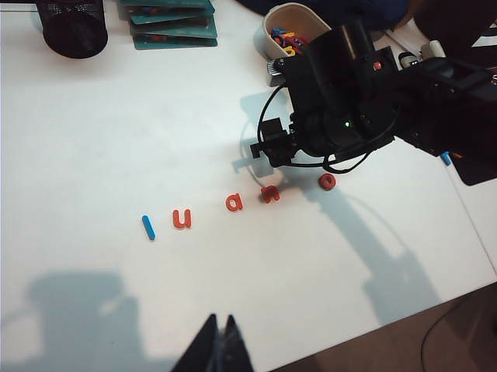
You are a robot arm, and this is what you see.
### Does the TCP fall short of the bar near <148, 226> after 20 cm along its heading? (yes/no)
yes

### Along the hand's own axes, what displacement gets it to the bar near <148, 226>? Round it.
left by 12 cm, down by 17 cm, forward by 29 cm

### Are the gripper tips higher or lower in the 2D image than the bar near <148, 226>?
lower

